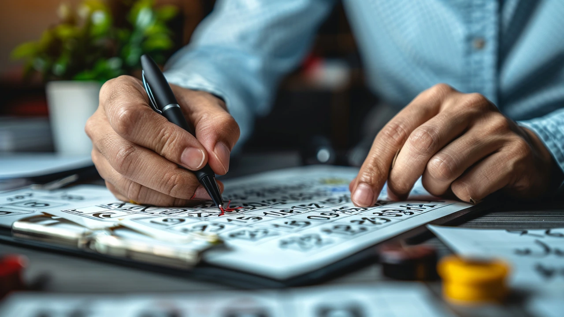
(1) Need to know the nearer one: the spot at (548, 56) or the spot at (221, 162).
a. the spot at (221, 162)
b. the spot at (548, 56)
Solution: a
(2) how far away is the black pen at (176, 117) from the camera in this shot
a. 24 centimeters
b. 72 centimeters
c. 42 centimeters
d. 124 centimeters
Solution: c
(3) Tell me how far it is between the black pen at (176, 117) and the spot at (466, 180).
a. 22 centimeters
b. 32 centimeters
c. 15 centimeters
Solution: a
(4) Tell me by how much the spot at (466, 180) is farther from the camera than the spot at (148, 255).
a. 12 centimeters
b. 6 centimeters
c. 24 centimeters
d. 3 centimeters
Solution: a
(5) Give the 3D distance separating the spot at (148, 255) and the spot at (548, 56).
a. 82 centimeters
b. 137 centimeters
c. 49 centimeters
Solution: c
